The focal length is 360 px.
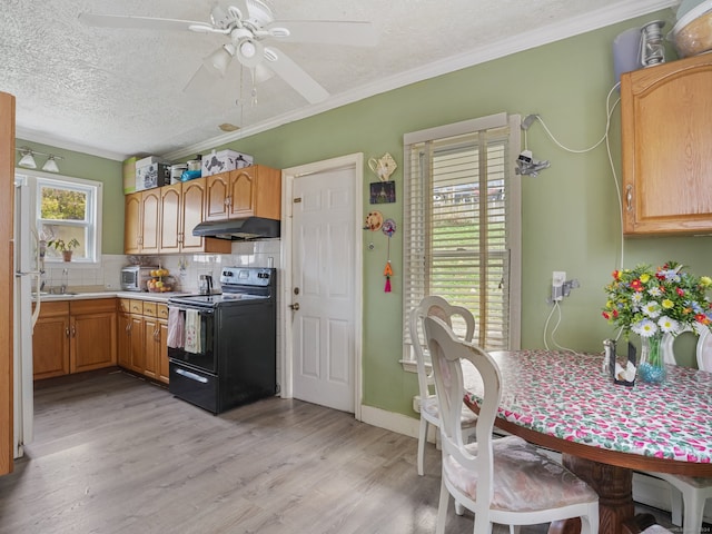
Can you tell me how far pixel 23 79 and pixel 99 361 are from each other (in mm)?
2918

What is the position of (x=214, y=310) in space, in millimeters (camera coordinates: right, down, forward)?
(-1192, 369, 3004)

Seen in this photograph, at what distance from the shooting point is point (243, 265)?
3820mm

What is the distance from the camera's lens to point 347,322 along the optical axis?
3076 millimetres

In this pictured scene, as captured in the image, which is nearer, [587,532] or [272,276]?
[587,532]

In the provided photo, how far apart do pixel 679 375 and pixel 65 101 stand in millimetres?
4648

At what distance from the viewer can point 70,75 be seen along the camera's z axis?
8.79 ft

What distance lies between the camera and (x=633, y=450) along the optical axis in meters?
0.94

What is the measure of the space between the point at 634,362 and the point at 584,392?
285mm

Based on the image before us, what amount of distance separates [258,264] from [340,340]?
4.03ft

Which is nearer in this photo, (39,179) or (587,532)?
(587,532)

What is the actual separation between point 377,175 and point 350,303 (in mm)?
1078

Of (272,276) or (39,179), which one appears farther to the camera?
(39,179)

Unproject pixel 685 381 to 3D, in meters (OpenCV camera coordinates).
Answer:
(1.33, 0.46, 1.44)

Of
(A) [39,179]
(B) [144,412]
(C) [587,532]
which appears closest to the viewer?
(C) [587,532]

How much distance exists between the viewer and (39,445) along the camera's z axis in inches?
97.6

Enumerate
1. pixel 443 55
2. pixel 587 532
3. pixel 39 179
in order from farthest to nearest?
pixel 39 179, pixel 443 55, pixel 587 532

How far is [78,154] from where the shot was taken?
4344 millimetres

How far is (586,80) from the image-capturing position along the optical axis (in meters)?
2.03

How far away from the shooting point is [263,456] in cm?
234

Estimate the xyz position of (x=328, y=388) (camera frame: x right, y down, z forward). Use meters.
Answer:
(-0.24, 1.09, 3.20)

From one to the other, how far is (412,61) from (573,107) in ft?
3.61

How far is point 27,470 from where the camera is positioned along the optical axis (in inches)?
85.8
